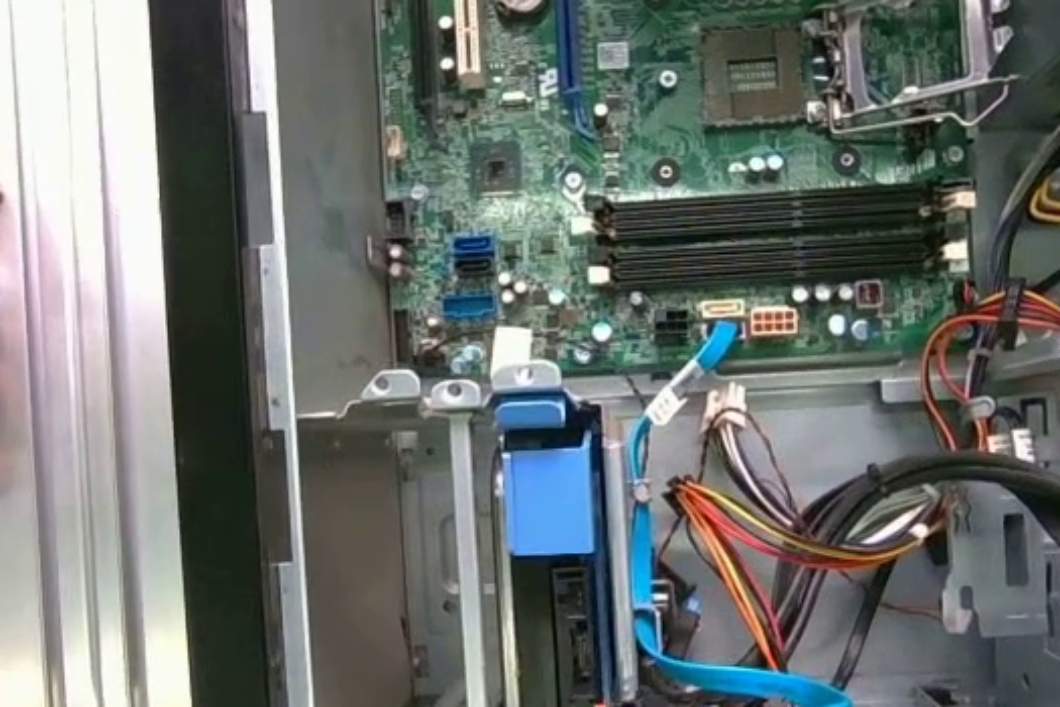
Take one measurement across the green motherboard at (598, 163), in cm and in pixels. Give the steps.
True size ≈ 24.2 cm
Edges: (385, 166), (969, 158)
Size in pixels = √((969 − 385)² + (166 − 158)²) = 584 px
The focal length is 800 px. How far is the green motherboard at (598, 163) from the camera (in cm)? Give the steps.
Depth = focal length × true size / size in pixels = 800 × 24.2 / 584 = 33.2 cm
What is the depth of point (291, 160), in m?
0.25
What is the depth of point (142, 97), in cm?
36.2
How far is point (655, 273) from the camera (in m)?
0.33
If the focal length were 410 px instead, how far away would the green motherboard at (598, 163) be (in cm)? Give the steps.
Depth = focal length × true size / size in pixels = 410 × 24.2 / 584 = 17.0 cm
